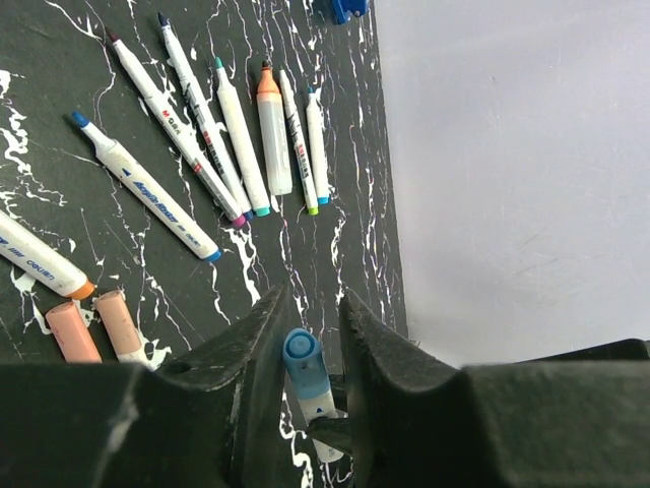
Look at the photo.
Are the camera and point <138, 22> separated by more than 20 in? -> no
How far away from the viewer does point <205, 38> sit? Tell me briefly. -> Maybe 10.2 in.
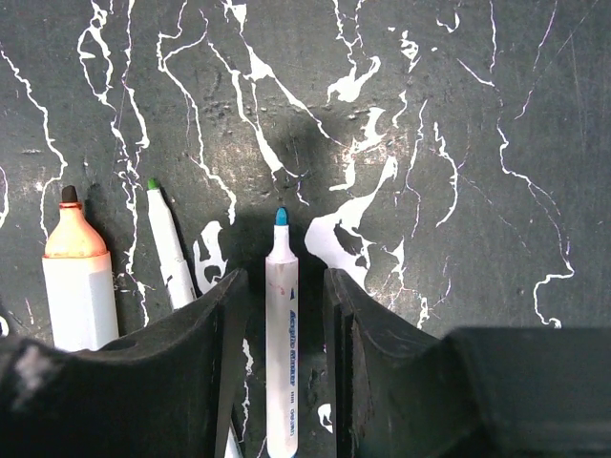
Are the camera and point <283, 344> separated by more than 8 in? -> no
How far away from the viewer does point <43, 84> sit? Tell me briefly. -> Maybe 5.5 in.
